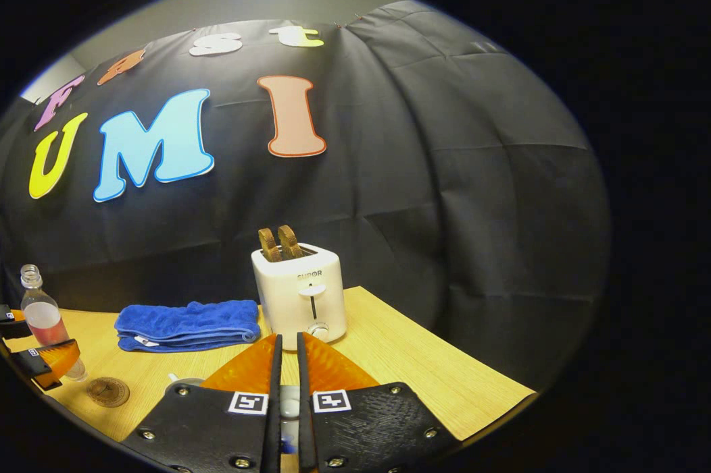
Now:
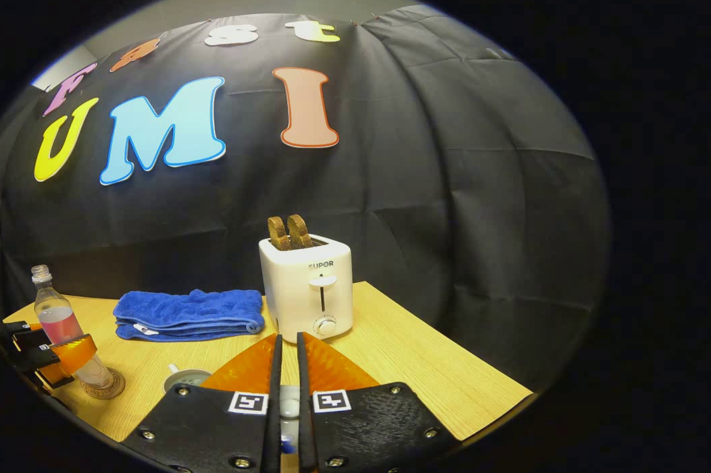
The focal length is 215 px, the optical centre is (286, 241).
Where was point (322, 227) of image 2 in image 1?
[313, 235]
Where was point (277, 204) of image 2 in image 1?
[268, 215]
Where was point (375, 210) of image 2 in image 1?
[366, 216]
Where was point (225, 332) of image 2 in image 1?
[222, 342]
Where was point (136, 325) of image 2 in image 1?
[137, 337]
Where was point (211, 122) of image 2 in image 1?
[199, 136]
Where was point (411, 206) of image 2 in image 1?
[402, 210]
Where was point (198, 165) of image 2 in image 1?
[188, 180]
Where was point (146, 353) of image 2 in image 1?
[148, 363]
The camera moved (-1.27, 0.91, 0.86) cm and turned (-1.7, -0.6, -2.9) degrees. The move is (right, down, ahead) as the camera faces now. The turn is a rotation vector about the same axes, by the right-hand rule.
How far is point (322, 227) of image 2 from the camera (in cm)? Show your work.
Same point in image 1: (313, 235)
Lens distortion: small
With the camera's turn undone = (313, 235) rotated by (1.7, 0.6, 2.9) degrees = (316, 230)
Disparity in x = 316 - 322 = -6 px, too small to triangulate
Depth ~ 52.7 cm
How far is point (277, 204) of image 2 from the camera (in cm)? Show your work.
Same point in image 1: (268, 215)
Lens distortion: small
With the camera's turn undone = (268, 215) rotated by (1.7, 0.6, 2.9) degrees = (272, 208)
Disparity in x = 272 - 277 = -5 px, too small to triangulate
Depth ~ 49.7 cm
